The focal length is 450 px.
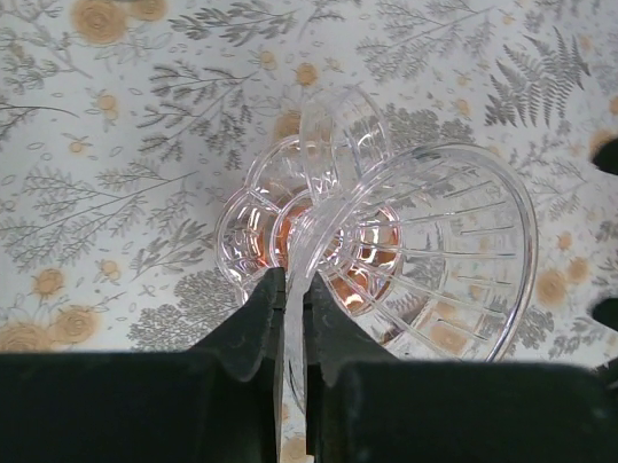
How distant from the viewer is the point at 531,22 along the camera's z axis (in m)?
0.474

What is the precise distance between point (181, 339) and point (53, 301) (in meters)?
0.103

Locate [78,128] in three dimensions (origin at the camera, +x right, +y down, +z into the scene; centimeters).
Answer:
(-18.1, -8.0, 34.2)

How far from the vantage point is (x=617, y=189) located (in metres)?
0.518

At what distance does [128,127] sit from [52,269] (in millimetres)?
126

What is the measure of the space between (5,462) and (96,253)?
0.353 meters

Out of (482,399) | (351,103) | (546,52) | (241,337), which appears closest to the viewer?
(482,399)

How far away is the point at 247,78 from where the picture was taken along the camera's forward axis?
0.382m

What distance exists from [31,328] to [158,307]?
0.094 meters

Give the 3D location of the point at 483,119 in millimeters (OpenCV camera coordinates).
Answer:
(178, -115, 458)

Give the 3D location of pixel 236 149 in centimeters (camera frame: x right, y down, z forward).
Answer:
(-6.2, -7.0, 38.1)

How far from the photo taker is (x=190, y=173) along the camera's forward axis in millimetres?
370

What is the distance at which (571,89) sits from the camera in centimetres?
49.3

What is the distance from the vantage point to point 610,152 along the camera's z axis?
0.181m

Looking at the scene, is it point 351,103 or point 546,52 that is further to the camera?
point 546,52

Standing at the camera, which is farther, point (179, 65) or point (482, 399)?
point (179, 65)

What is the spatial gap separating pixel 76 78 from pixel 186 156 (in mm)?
102

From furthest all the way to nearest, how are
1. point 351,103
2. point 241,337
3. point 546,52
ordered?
point 546,52 > point 351,103 > point 241,337

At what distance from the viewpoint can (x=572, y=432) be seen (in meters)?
0.030

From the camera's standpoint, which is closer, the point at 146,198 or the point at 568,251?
the point at 146,198

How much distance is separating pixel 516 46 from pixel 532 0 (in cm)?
5.6

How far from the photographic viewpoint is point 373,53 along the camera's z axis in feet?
1.371

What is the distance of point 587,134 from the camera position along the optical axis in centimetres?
50.2
